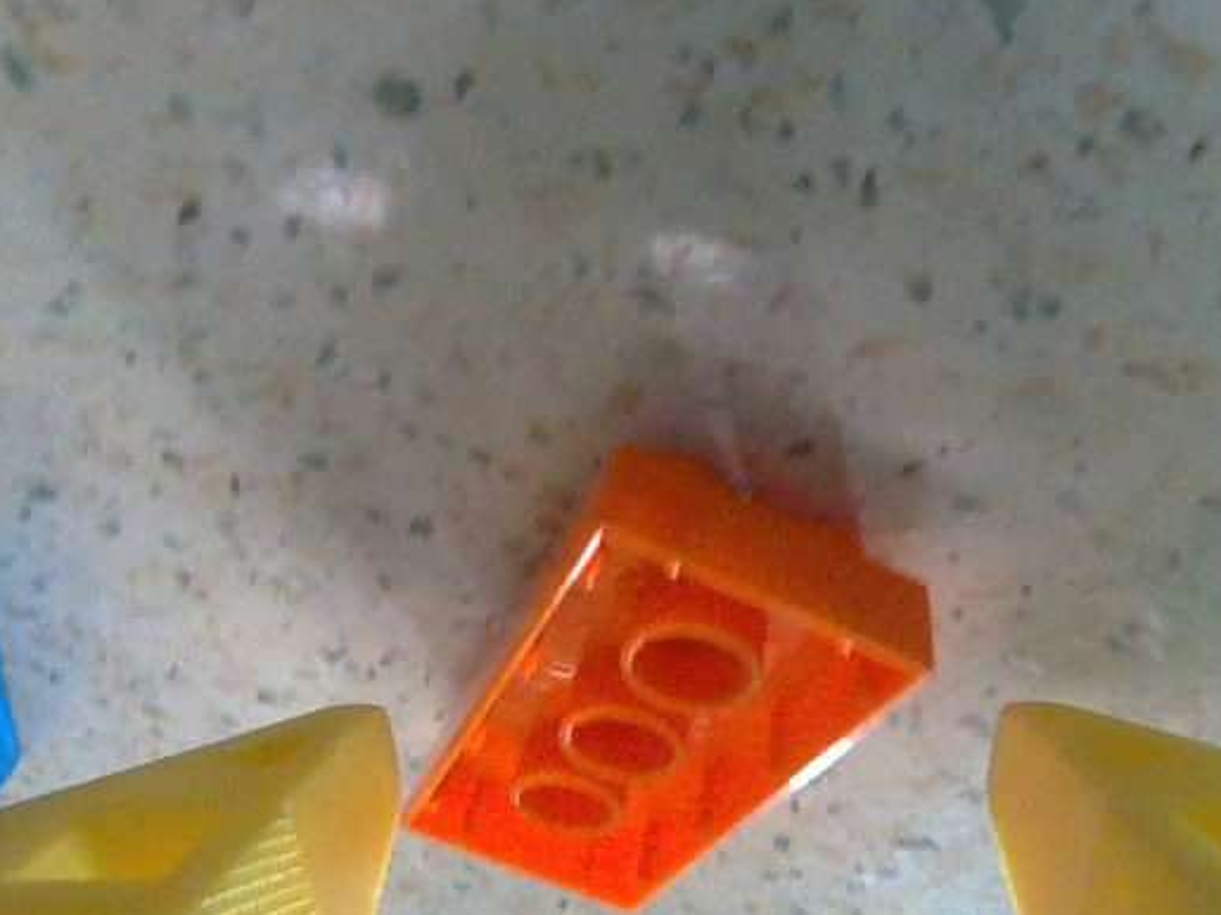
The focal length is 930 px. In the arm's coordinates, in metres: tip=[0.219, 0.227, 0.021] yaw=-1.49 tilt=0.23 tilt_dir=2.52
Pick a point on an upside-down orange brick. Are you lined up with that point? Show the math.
Upside-down orange brick: pixel (676, 705)
Spot straight below the gripper: (693, 750)
Gap right in the image ≈ -0.001 m
Gap up in the image ≈ 0.010 m
Image right, in the arm's axes = (cos(yaw), sin(yaw)) = (cos(-1.49), sin(-1.49)) = (0.081, -0.997)
Image up, in the arm's axes = (-sin(yaw), cos(yaw)) = (0.997, 0.081)
Move = gap right × image right + gap up × image up = -0.001 × (0.081, -0.997) + 0.010 × (0.997, 0.081) = (0.010, 0.002) m
New position = tip + move = (0.219, 0.227) + (0.010, 0.002) = (0.229, 0.229) m
Length of the move = √(0.010² + 0.002²) = 0.010 m
Lined up (within 0.02 m)? 0.010 < 0.02, so yes
